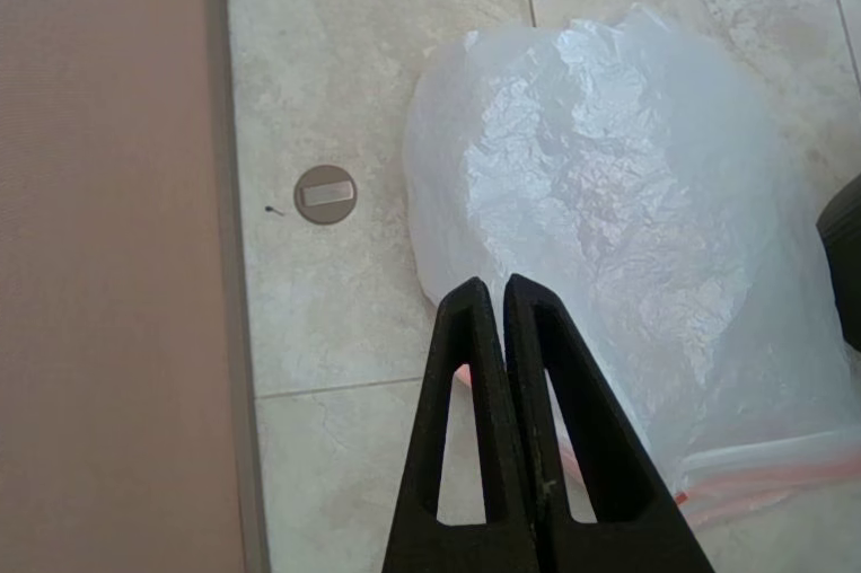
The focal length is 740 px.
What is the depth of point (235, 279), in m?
0.641
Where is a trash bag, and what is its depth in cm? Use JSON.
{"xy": [604, 179], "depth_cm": 53.9}
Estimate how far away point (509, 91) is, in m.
0.535
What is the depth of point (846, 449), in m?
0.641
